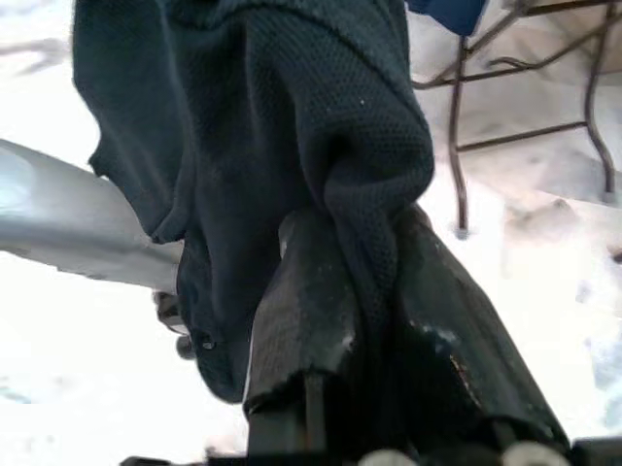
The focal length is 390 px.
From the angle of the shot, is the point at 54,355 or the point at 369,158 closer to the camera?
the point at 369,158

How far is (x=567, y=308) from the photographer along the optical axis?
0.883 meters

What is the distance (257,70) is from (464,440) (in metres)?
0.073

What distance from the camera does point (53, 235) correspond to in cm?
30.2

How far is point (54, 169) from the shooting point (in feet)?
1.007

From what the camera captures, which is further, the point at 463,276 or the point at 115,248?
the point at 115,248

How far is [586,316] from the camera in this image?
871mm

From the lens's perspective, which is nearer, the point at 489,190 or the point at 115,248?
the point at 115,248

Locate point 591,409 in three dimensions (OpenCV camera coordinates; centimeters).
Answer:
(55.3, 35.6, 77.7)

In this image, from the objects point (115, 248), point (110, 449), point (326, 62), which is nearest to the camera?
point (326, 62)

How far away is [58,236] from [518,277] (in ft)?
3.064

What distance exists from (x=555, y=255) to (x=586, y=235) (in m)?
0.109

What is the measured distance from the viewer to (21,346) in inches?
33.20

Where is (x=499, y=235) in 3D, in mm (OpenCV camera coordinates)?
(475, 15, 996)

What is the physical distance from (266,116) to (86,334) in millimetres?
948

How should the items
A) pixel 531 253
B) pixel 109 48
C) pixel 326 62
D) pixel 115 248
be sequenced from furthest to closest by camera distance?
pixel 531 253 → pixel 115 248 → pixel 109 48 → pixel 326 62

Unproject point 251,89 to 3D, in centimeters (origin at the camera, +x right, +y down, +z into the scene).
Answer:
(-1.1, -2.5, 7.0)

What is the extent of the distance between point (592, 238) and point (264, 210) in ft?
3.709

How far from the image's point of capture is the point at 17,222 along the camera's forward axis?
0.282 metres

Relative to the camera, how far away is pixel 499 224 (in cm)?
101.5

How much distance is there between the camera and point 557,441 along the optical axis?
6.3 centimetres

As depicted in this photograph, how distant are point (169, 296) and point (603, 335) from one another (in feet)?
2.936

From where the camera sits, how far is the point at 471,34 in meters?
0.532
